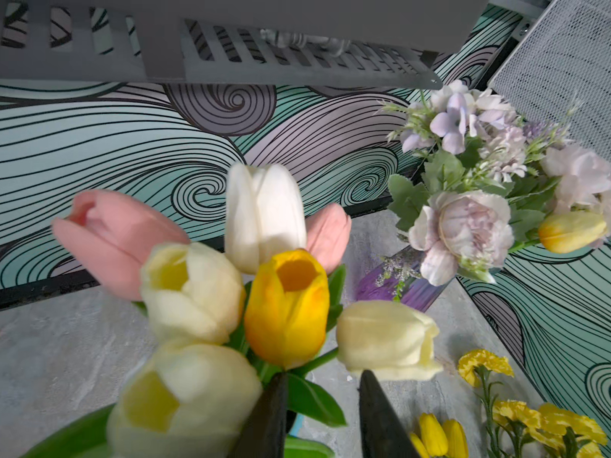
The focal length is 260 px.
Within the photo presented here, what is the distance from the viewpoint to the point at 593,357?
0.397 m

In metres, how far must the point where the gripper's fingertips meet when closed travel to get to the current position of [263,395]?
0.024

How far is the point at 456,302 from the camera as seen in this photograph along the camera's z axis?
49.0 cm

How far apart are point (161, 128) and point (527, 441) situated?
2.036ft

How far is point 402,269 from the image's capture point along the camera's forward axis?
0.218 meters

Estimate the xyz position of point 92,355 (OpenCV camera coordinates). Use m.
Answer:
(-0.263, 0.148, 0.333)

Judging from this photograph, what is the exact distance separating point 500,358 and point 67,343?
0.606 metres

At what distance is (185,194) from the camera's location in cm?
39.0

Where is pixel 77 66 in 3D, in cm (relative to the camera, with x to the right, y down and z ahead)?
(-9.0, -6.1, 10.9)

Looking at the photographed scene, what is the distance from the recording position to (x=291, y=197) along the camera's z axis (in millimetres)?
107

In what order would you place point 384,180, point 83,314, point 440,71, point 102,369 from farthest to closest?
point 384,180, point 440,71, point 83,314, point 102,369

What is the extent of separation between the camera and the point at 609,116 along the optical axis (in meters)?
0.282

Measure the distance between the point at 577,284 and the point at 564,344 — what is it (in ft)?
0.371

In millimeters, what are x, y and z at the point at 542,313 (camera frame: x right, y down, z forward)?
(447, 148, 451)

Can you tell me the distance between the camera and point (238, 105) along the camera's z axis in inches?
12.68

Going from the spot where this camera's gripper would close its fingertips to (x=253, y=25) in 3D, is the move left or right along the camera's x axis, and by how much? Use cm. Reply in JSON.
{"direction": "left", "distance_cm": 2.9}

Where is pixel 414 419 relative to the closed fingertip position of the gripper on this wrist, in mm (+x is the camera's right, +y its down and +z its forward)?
(153, 209, 266)

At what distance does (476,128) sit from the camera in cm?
22.1

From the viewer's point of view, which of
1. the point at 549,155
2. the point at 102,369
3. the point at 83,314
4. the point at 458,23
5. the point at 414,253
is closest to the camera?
the point at 458,23

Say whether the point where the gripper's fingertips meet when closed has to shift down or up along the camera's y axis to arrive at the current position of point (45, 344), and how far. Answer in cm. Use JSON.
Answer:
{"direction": "down", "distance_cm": 8.0}

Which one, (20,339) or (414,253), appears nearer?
(414,253)

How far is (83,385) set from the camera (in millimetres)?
315

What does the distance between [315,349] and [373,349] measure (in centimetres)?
2.7

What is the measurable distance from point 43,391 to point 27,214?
0.189 metres

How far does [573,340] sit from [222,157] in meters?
0.652

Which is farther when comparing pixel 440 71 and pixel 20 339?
pixel 440 71
